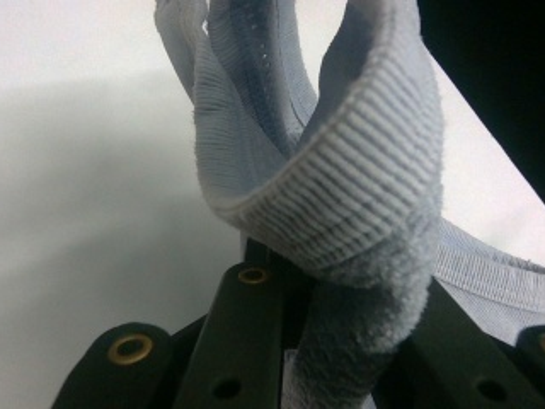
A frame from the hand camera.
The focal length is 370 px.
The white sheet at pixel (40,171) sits 0.19 m from the camera.
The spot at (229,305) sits 0.07 m from the camera.
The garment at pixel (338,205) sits 0.06 m from the camera.
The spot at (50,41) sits 0.22 m from the camera.
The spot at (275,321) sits 0.06 m from the camera.
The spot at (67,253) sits 0.17 m from the camera.
